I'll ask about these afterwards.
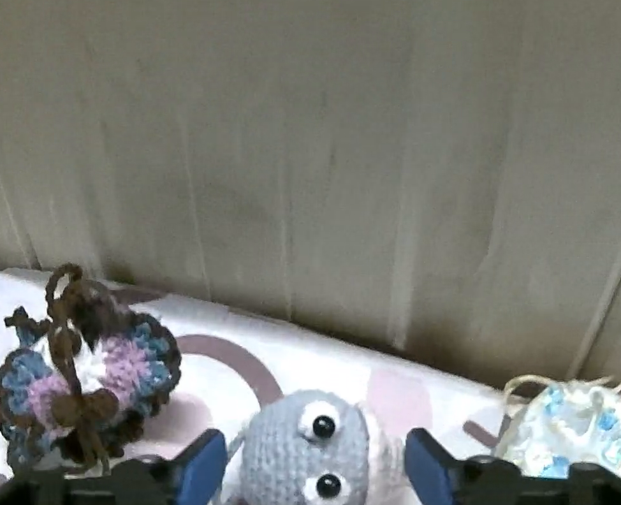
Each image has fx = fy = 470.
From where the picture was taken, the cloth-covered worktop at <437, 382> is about 205 mm away.
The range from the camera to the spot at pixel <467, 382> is 204 mm.
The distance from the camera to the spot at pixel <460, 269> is 197 mm.
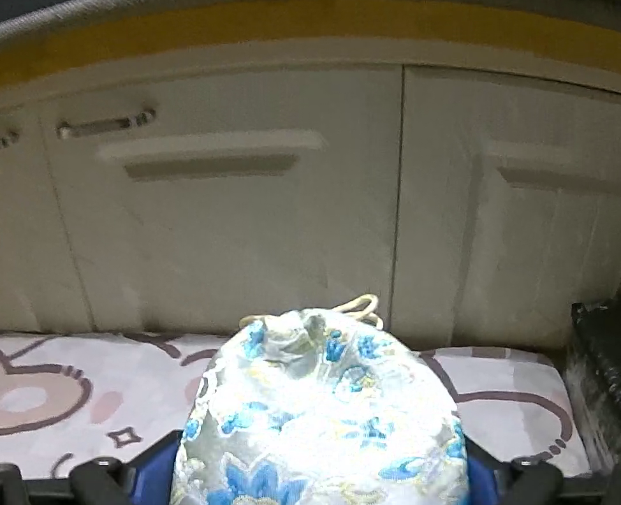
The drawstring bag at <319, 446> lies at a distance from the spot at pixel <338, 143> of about 328 mm.
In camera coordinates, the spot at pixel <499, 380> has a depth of 433 mm.
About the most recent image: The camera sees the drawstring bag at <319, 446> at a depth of 99 mm.
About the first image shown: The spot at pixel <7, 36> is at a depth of 204 mm.
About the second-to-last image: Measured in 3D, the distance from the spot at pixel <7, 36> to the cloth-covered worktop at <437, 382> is 289 mm.
